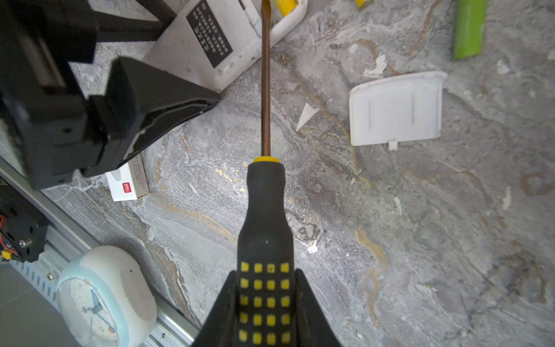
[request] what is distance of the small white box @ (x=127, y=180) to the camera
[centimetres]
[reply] Roughly 17.2 centimetres
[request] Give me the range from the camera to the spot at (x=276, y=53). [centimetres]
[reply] Roughly 13.4 centimetres
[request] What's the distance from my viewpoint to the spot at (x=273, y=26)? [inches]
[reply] Roughly 4.8 inches
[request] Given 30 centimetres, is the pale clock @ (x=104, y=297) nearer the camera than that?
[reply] Yep
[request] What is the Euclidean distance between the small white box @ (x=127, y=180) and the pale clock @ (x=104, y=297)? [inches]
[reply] Roughly 4.0 inches
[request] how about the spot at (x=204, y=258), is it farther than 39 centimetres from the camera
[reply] Nope
